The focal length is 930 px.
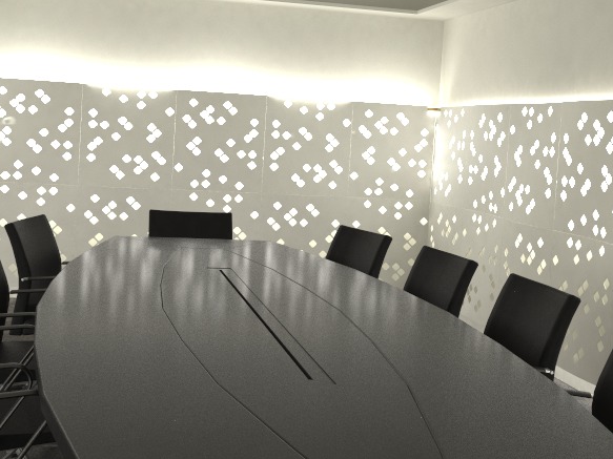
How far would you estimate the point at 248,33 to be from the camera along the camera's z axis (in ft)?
20.4

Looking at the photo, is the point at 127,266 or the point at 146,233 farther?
the point at 146,233

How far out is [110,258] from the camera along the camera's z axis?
3.57 meters

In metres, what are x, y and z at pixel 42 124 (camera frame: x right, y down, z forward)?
(-1.67, -0.66, 5.85)

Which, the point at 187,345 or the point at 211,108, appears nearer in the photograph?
the point at 187,345

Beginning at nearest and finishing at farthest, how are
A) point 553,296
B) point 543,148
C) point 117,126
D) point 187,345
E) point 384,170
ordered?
point 187,345 → point 553,296 → point 543,148 → point 117,126 → point 384,170

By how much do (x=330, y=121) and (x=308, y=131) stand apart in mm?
169

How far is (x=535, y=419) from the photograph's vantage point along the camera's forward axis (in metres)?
1.82

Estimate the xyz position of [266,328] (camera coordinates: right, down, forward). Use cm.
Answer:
(-11, 27, 256)

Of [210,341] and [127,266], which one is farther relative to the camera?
[127,266]

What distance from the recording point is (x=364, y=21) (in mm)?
6374

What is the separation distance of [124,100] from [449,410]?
4.64m

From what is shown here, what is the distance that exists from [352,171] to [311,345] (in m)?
4.07

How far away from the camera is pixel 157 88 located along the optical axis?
600 centimetres

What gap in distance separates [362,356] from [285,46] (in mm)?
4325

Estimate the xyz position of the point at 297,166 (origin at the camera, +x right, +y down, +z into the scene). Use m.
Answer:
(-0.06, -0.42, 6.23)

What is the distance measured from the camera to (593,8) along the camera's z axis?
4530mm

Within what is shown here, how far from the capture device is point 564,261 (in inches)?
183

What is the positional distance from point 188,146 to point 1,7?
148 centimetres

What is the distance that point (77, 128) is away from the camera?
5897mm

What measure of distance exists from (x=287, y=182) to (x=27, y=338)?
80.1 inches

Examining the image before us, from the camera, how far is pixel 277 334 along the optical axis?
2.43m

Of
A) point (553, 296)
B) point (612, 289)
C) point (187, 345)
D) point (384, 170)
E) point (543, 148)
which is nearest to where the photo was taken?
point (187, 345)
